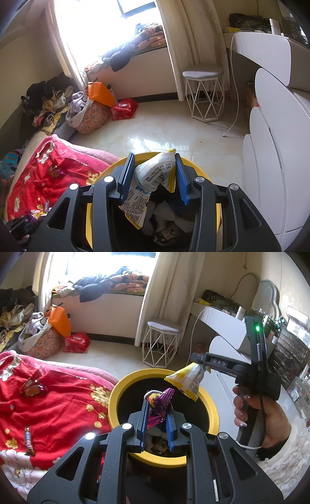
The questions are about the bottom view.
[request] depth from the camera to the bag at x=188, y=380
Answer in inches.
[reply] 8.7 inches, roughly.
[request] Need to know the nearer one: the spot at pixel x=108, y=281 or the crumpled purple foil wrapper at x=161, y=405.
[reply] The crumpled purple foil wrapper at x=161, y=405, I think.
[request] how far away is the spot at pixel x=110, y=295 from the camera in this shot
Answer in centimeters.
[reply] I'd say 107.5 centimeters.
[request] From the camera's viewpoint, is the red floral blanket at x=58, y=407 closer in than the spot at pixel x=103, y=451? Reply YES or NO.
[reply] NO
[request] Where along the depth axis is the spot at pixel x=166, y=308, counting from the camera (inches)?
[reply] It's roughly 44.9 inches from the lens.
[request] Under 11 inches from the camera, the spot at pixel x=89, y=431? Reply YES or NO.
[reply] YES
